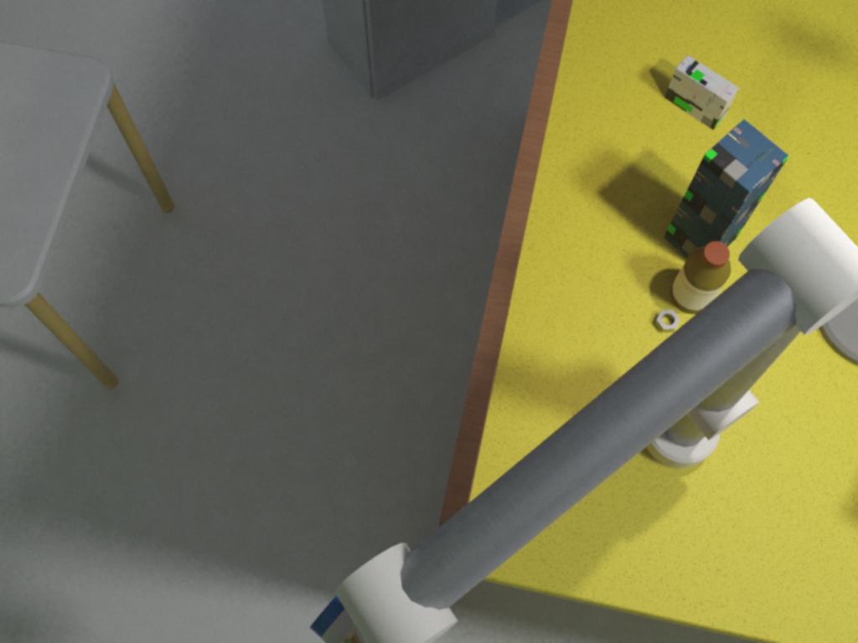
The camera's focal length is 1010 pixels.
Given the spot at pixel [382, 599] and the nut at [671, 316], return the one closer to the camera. The spot at pixel [382, 599].
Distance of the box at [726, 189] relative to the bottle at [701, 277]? 0.11m.
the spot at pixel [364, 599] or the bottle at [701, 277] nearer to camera The spot at pixel [364, 599].
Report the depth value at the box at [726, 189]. 1.15m.
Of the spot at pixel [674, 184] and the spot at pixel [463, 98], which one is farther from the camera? The spot at pixel [463, 98].
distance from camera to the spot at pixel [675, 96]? 1.39m.
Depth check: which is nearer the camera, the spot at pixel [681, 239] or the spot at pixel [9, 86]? The spot at pixel [681, 239].
